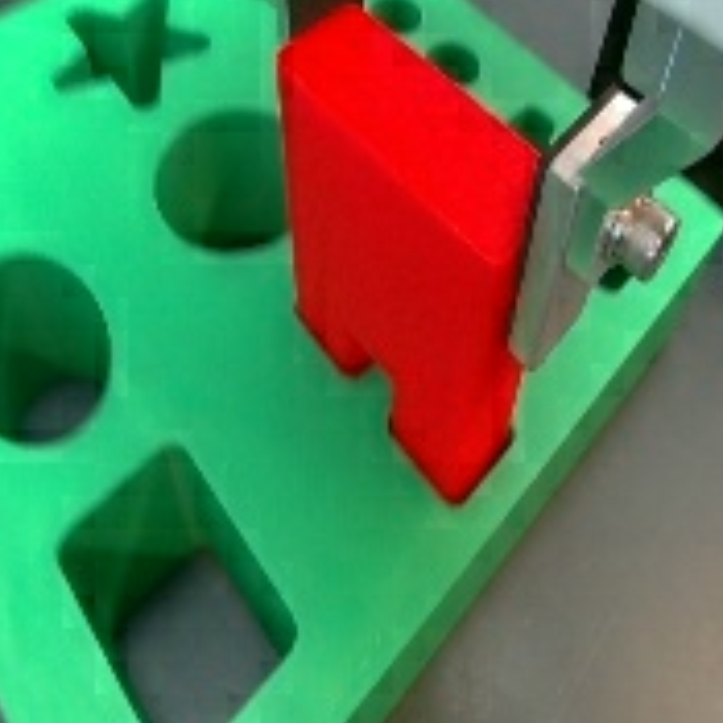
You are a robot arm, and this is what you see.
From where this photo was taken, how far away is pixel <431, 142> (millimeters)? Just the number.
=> 129
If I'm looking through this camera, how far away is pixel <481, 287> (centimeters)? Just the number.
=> 12.0
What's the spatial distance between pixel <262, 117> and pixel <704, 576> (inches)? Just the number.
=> 7.5
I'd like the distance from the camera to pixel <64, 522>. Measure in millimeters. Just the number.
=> 157
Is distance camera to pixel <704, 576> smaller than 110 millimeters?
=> no
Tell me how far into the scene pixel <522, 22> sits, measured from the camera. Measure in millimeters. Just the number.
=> 345
